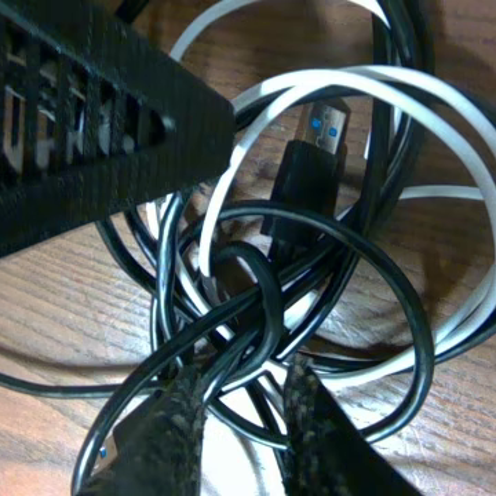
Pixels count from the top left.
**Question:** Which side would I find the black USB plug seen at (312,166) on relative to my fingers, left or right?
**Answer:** right

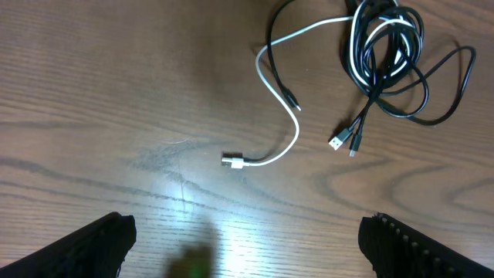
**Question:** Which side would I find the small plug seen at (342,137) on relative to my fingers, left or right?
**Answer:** right

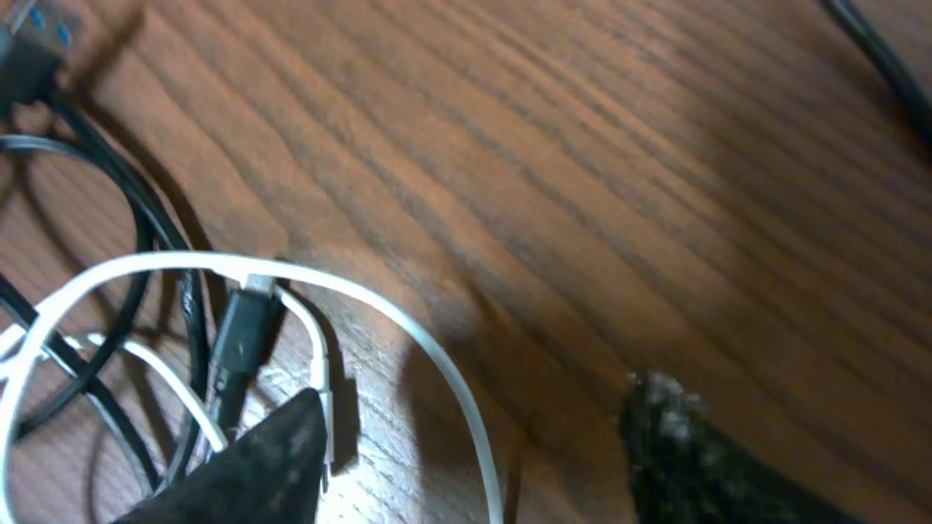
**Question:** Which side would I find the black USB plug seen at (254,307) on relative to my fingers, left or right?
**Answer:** left

